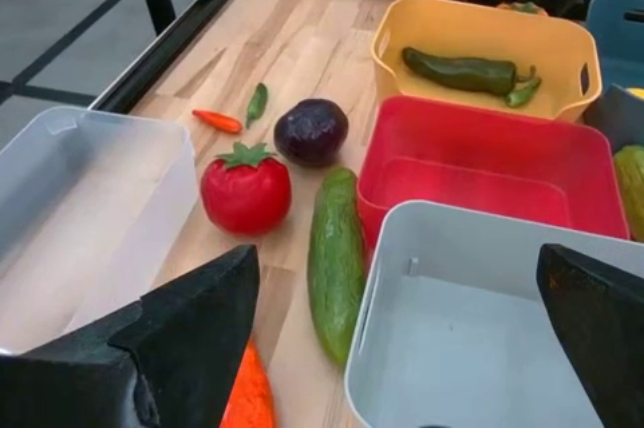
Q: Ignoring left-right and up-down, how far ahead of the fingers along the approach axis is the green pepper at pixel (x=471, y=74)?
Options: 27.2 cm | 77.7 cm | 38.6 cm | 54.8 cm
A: 38.6 cm
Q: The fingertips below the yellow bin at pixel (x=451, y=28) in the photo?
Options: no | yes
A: yes
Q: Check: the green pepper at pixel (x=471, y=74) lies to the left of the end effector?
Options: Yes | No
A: No
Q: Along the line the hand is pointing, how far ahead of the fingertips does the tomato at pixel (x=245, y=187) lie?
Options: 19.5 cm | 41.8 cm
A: 19.5 cm
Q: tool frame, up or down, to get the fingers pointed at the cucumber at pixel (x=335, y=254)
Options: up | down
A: down
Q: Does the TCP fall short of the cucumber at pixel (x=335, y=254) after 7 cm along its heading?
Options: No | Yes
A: Yes
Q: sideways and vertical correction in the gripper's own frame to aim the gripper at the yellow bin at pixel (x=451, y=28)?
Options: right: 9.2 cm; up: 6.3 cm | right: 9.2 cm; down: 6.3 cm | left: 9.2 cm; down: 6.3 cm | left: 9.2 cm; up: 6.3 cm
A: right: 9.2 cm; up: 6.3 cm
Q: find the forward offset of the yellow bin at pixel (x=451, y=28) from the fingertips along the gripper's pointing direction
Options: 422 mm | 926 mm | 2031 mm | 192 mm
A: 422 mm
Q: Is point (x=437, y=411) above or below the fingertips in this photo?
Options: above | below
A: below
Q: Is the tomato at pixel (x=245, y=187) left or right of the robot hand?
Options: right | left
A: left
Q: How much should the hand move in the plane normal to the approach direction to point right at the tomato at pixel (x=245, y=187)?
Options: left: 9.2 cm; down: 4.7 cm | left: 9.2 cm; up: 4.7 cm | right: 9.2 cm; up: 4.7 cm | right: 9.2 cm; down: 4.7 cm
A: left: 9.2 cm; down: 4.7 cm
